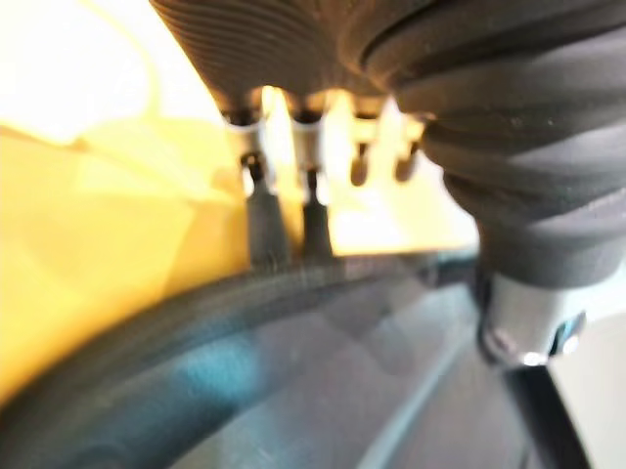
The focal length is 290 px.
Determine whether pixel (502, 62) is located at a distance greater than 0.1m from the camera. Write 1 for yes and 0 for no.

0

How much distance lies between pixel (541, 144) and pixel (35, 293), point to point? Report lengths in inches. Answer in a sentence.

The direct distance between pixel (541, 144) and pixel (35, 293) works out to 8in.

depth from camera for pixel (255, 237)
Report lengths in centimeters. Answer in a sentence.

The distance between the lens and pixel (255, 237) is 14cm.

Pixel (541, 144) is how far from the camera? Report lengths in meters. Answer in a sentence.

From the lens, pixel (541, 144) is about 0.05m away.

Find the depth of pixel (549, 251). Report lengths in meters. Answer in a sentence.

Looking through the camera, pixel (549, 251) is about 0.04m away.

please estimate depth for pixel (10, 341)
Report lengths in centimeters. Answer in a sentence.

Pixel (10, 341) appears at a camera distance of 12cm.

